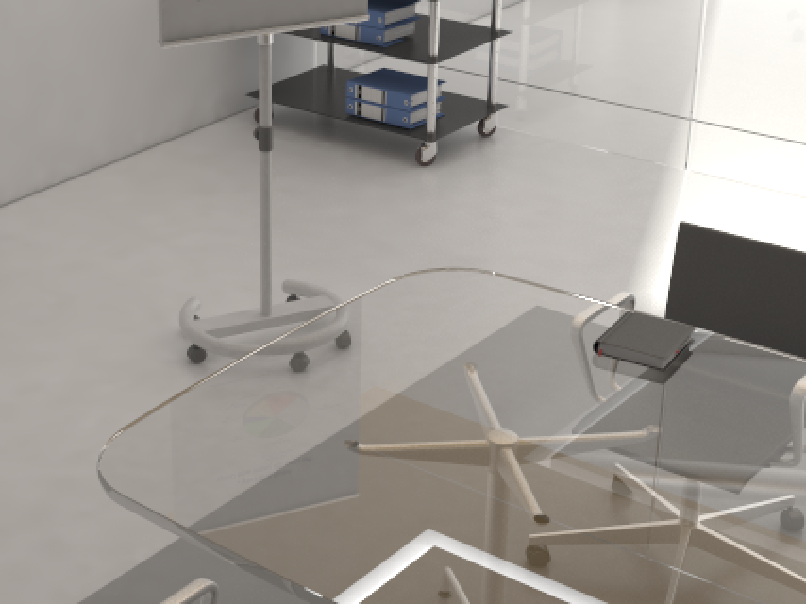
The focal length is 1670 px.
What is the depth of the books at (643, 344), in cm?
366.7
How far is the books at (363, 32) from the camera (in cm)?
694.6
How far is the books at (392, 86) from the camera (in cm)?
694.3
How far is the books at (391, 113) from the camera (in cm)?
697.1
